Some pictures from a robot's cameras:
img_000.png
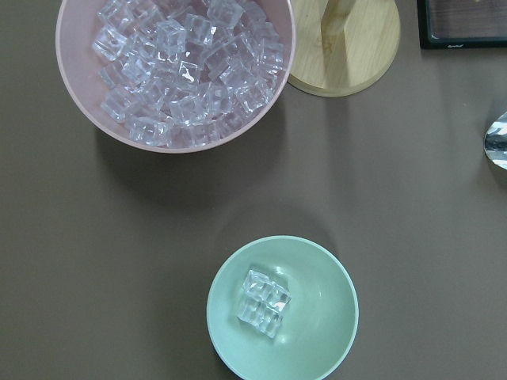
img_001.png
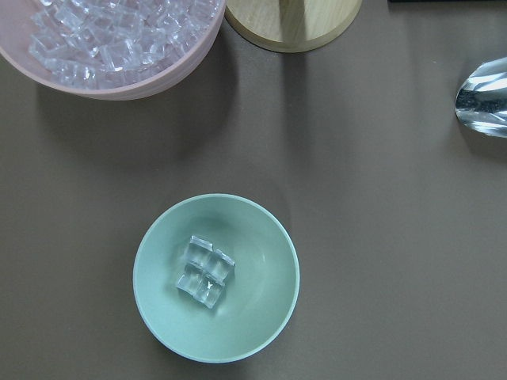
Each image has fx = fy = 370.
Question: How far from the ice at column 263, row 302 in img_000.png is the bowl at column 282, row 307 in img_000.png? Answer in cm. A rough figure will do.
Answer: Around 2 centimetres, point to point.

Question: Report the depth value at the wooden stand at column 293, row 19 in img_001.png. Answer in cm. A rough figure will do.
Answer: Looks like 36 centimetres.

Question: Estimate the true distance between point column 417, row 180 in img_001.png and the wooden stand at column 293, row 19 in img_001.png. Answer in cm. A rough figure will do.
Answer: Around 20 centimetres.

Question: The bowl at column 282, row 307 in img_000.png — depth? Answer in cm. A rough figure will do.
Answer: Roughly 37 centimetres.

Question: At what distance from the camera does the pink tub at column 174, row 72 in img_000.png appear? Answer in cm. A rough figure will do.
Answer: I'd say 35 centimetres.

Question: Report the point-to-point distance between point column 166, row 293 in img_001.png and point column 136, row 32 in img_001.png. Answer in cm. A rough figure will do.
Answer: About 24 centimetres apart.

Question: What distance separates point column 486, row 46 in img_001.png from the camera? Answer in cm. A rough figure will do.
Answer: It's about 37 centimetres away.

